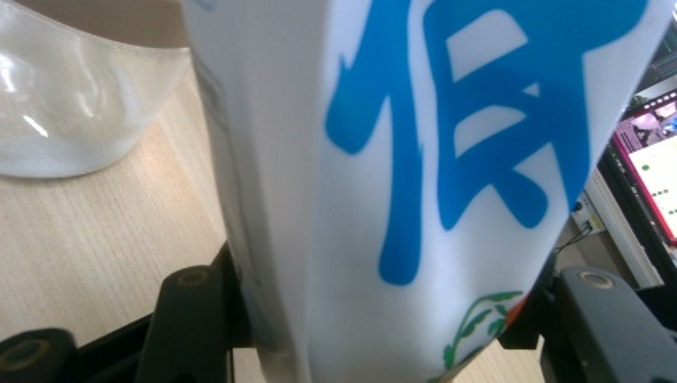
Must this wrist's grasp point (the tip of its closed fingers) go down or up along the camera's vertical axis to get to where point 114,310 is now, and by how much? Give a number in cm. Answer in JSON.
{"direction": "down", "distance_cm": 3.5}

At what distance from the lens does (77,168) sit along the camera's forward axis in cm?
12.7

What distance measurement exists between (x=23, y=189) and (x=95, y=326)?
0.173 feet

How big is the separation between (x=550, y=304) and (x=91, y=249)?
0.142 metres

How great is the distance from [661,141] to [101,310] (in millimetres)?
2067

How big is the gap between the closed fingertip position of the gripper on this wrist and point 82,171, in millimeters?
107

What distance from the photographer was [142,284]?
131 mm

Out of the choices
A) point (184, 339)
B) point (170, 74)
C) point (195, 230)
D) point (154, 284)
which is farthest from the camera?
point (195, 230)

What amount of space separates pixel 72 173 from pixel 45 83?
0.153 feet

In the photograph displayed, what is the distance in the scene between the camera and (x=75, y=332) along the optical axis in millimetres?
111

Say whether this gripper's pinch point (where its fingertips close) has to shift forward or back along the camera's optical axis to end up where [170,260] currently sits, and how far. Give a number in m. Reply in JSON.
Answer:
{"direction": "forward", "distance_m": 0.030}

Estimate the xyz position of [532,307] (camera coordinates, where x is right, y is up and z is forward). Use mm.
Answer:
(42, -25, 74)

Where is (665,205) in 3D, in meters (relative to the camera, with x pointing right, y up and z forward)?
(1.457, -0.061, 1.536)

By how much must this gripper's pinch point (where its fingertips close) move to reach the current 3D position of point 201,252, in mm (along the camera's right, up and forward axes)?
(-69, -21, 41)

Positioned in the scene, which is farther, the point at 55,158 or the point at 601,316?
the point at 55,158

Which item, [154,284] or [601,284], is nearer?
[601,284]

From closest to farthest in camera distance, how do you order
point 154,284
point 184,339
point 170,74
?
point 184,339 < point 170,74 < point 154,284

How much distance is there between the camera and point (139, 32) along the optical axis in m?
0.077

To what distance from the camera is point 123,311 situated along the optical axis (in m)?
0.123

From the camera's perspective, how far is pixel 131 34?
3.01 inches

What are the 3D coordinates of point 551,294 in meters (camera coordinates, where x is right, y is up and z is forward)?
(0.045, -0.022, 0.072)

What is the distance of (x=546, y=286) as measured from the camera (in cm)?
7.3

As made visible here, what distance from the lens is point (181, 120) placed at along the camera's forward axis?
17.5 centimetres

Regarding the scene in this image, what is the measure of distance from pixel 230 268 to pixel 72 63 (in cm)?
6.3

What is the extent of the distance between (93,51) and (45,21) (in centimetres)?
1.1

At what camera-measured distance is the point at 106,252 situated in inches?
4.98

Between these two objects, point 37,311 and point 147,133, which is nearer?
point 37,311
